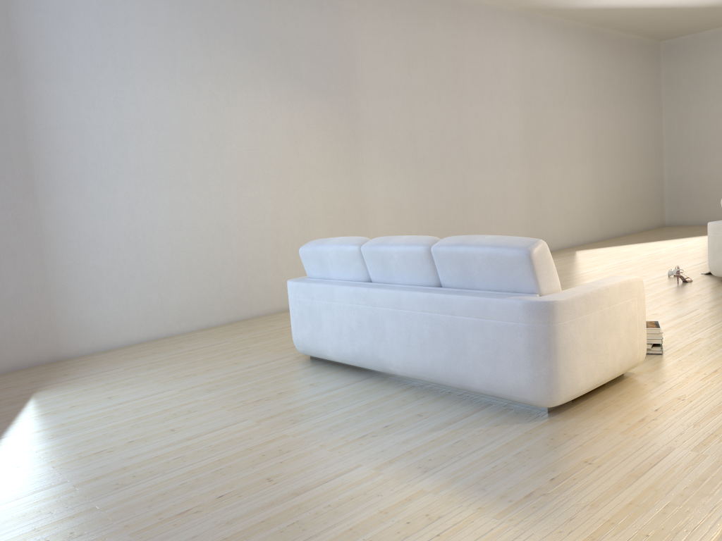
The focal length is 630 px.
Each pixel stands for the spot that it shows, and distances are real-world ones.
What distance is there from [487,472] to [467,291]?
1079 millimetres

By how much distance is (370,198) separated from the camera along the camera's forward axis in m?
7.21

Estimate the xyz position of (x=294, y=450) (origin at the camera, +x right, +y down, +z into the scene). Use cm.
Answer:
(-30, 81, 282)

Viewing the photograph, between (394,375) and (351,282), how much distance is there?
25.6 inches

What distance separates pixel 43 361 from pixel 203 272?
154cm

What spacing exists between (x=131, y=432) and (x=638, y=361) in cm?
272

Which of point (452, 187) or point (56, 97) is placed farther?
point (452, 187)

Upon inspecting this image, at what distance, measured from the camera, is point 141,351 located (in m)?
5.14

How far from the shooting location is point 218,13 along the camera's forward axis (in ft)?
19.2

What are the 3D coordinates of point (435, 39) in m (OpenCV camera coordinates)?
(0.93, -2.90, 7.85)

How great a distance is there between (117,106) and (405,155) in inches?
136

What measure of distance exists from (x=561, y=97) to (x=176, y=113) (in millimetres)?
6522

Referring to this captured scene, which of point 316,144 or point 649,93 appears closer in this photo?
point 316,144

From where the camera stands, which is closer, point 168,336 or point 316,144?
point 168,336

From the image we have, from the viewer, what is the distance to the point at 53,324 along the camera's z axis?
4.99 meters

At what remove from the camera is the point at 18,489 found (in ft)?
8.73

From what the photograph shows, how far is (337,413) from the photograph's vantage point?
3.26 meters

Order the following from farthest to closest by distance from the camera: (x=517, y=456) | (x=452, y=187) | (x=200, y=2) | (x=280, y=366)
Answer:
(x=452, y=187) → (x=200, y=2) → (x=280, y=366) → (x=517, y=456)

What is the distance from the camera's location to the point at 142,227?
5449 mm

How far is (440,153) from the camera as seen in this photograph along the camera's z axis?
7987 mm

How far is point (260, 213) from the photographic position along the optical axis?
246 inches

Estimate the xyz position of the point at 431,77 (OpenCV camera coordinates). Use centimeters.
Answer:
(89, -241, 783)

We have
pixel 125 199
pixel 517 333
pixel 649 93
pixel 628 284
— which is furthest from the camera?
pixel 649 93
